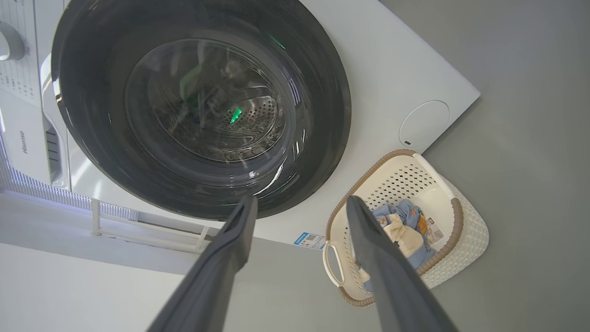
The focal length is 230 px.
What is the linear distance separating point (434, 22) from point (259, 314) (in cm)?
119.3

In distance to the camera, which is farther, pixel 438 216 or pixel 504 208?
pixel 438 216

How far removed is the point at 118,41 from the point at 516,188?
605mm

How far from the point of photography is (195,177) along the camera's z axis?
1.532ft

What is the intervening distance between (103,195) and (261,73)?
407 millimetres

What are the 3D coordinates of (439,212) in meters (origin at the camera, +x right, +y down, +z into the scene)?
(0.280, 0.092, 0.428)

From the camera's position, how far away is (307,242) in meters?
0.65

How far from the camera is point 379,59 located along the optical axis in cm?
35.0

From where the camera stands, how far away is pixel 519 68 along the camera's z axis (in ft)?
1.24

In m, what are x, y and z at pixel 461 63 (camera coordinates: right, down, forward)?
(0.371, -0.225, 0.488)

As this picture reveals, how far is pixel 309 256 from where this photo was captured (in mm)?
759

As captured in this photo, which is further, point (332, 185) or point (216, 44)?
point (332, 185)

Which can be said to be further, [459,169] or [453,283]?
[459,169]

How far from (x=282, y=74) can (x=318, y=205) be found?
1.063 feet

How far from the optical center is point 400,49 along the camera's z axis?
0.34 m

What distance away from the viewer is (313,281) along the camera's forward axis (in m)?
0.69

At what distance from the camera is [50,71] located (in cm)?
30.6
